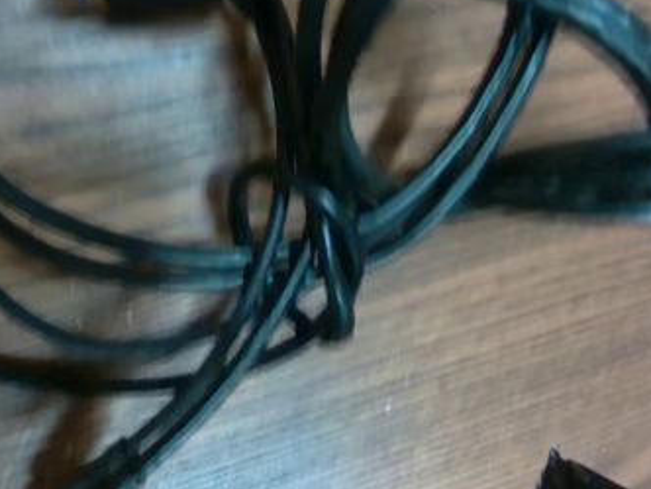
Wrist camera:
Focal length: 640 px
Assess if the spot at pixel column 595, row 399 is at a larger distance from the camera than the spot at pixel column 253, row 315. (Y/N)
Y

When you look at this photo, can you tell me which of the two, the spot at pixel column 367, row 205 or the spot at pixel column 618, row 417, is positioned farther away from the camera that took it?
spot at pixel column 618, row 417

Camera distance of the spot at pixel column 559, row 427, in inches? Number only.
8.3

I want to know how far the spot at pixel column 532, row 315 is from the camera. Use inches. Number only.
7.9

